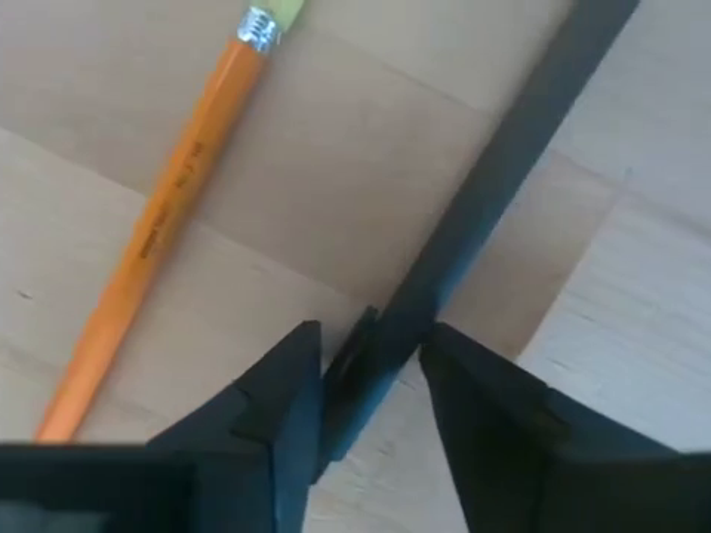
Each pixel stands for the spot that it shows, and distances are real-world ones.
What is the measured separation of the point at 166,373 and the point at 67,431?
0.082 ft

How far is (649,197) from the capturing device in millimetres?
94

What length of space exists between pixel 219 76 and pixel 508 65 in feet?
0.171

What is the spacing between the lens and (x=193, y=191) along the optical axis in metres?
0.089

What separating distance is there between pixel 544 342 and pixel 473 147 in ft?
0.139

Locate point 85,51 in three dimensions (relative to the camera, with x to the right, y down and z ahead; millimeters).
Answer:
(-50, -39, 85)

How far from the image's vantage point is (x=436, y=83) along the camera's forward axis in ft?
0.289

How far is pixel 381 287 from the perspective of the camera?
0.096 meters

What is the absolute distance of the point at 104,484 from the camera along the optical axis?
0.033 m

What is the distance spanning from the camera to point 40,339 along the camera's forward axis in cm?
9.7

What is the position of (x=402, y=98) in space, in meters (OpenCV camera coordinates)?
(0.009, -0.031, 0.089)

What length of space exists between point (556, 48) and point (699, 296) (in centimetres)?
5.7

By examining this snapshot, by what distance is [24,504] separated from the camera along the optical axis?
3.3 cm

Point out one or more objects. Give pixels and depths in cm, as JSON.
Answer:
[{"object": "black pen", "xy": [498, 176], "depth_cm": 9.1}]

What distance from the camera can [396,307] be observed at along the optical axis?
9.6 centimetres
